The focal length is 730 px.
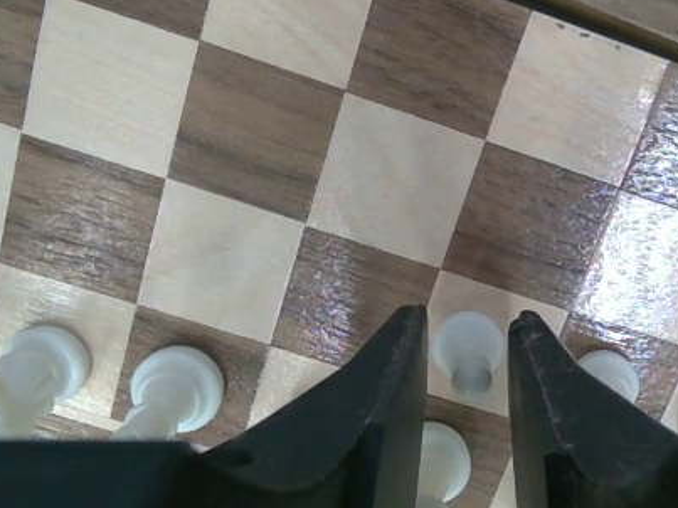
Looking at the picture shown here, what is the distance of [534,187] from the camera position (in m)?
0.150

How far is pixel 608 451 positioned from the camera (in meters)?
0.072

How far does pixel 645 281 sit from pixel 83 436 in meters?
0.138

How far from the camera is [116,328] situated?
17.4 cm

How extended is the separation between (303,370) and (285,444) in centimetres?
8.9

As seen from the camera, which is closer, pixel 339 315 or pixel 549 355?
pixel 549 355

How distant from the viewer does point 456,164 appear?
0.497ft

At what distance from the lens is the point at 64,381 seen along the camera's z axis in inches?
6.83

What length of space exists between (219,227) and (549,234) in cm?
7.1

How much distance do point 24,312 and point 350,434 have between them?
11.6cm

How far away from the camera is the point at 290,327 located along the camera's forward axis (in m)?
0.168

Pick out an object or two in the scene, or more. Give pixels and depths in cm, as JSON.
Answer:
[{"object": "board", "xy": [396, 177], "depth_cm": 15.4}, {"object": "cream pawn", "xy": [468, 347], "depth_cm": 16.1}]

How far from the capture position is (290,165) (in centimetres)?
15.7

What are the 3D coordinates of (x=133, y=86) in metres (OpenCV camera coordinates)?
(-0.041, -0.034, 0.158)

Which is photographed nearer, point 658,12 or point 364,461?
point 364,461

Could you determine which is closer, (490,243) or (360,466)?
(360,466)

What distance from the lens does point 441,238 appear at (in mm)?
157

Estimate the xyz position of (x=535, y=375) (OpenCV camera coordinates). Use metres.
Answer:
(0.028, 0.017, 0.101)
